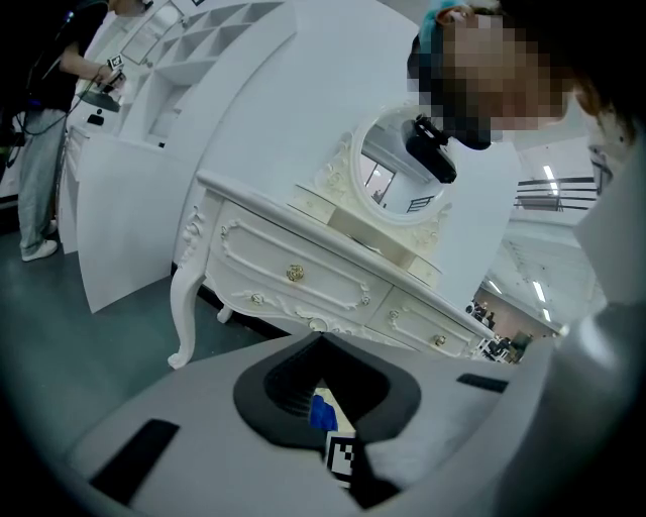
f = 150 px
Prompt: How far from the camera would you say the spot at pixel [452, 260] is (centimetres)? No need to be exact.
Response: 68 cm.

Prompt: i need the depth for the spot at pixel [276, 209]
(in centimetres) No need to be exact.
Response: 24 cm.

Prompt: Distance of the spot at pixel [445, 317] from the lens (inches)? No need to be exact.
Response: 12 in.

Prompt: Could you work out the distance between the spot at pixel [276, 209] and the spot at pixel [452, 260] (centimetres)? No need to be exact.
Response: 90 cm.

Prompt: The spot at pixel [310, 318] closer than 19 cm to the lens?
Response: No.

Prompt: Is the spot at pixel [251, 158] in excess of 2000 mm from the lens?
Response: No.

